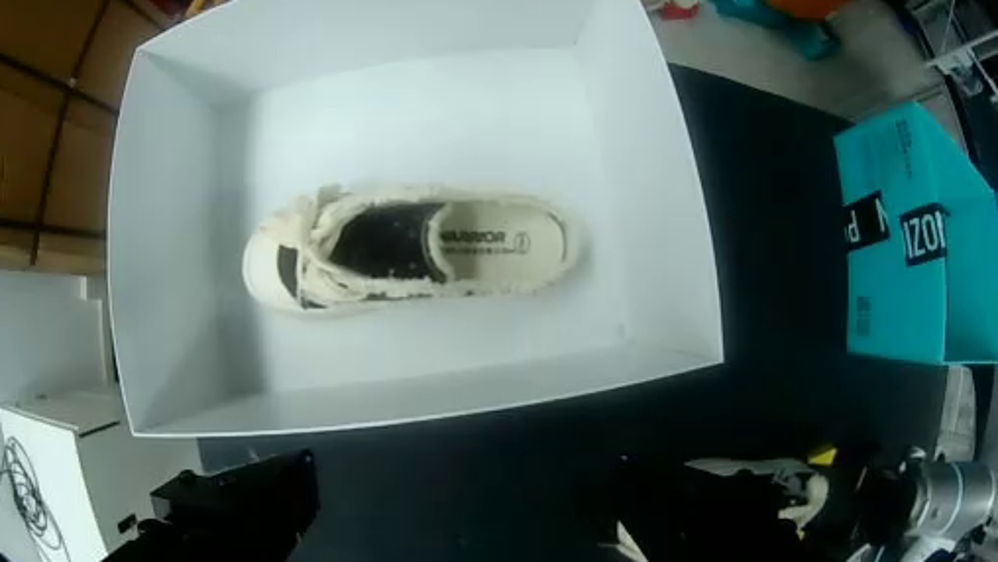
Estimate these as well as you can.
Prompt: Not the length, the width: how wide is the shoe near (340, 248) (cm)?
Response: 6.8

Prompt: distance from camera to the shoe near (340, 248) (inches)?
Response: 10.9

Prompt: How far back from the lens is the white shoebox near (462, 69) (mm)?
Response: 340

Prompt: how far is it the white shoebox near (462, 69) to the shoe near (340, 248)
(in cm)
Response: 20.8

